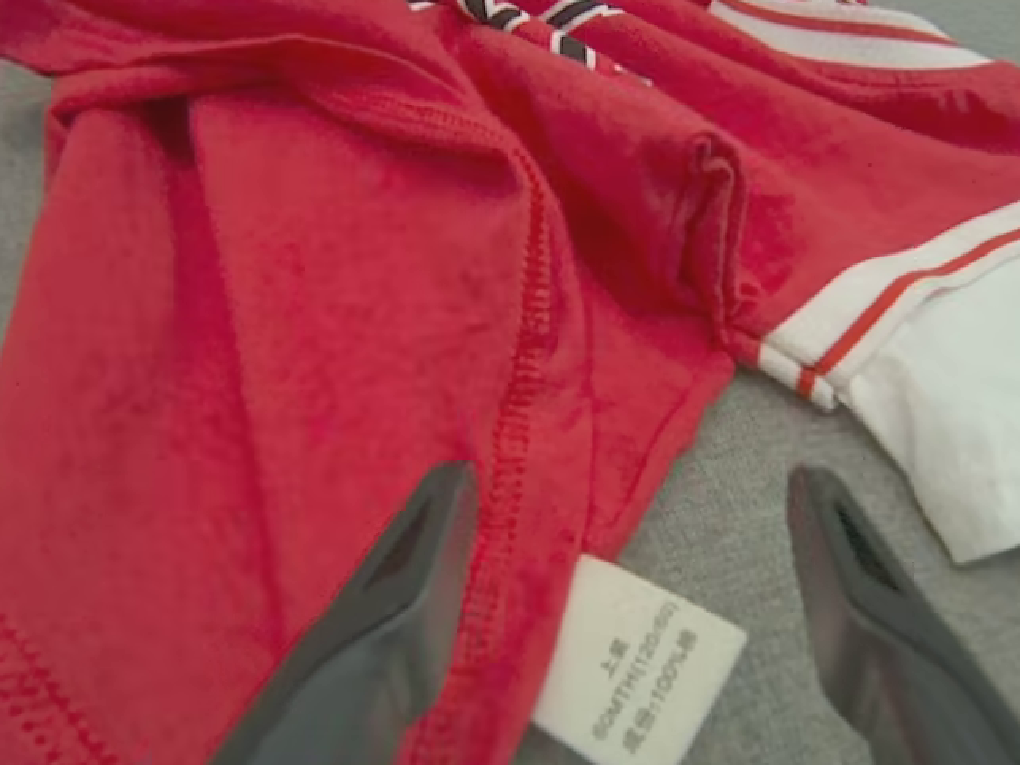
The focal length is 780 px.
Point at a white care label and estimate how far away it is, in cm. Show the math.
Position in the image: (640, 670)
Edge pixels: (583, 757), (669, 591)
Span in pixels = √((669 − 583)² + (757 − 591)²) = 187 px
Real span ≈ 2.6 cm
Depth = focal length × real span ÷ span in pixels = 780 × 2.6 ÷ 187 = 10.8 cm
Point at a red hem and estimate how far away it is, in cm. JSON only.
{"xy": [43, 745], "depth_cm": 10.1}
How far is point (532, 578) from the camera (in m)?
0.120
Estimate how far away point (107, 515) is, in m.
0.122
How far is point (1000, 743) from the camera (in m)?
0.066
